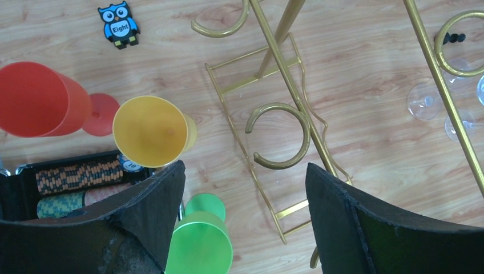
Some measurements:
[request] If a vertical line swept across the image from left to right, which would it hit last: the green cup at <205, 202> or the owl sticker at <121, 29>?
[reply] the green cup
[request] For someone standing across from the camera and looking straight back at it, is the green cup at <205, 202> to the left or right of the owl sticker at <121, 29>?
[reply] left
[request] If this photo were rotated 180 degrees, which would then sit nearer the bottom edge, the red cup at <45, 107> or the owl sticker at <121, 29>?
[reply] the owl sticker
